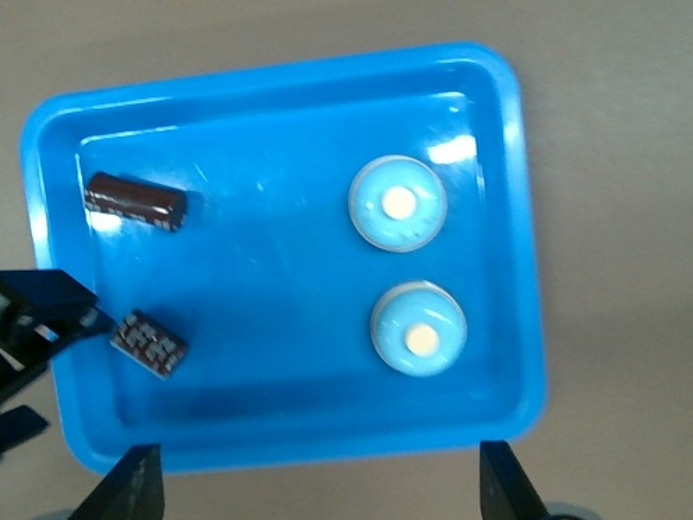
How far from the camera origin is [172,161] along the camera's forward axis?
1.263 ft

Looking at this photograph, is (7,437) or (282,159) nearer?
(7,437)

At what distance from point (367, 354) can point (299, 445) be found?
3.06 inches

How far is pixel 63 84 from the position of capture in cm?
38.8

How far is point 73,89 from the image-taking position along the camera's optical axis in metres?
0.388

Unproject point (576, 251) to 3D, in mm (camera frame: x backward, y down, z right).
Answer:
(-373, -6, 161)

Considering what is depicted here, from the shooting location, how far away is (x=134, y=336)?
1.216 feet

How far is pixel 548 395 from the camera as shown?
1.257 ft

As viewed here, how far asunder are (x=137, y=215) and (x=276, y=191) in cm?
9.5

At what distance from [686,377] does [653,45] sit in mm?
232

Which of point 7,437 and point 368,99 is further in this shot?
point 368,99

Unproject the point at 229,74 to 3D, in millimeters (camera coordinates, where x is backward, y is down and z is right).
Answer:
(-347, -120, -75)

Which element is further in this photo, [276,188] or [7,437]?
[276,188]

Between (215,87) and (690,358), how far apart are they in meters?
0.376

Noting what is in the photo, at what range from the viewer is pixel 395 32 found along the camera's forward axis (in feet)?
1.210

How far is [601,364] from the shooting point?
0.379 metres

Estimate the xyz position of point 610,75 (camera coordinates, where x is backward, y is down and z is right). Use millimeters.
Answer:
(-361, -126, 180)

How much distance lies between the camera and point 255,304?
39.0cm

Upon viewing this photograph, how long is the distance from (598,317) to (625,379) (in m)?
0.049

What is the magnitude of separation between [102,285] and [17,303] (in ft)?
0.466

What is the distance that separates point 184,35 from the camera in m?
0.379
